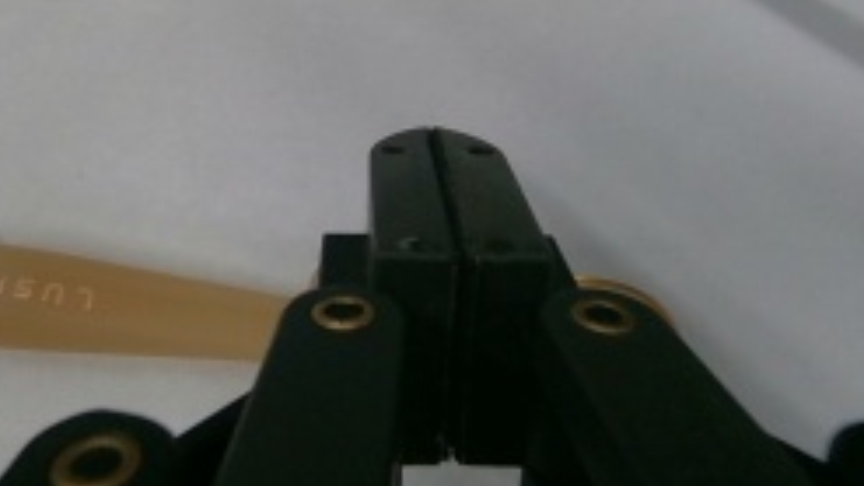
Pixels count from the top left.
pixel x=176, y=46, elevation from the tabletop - 0.0 inches
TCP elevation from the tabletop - 1.2 inches
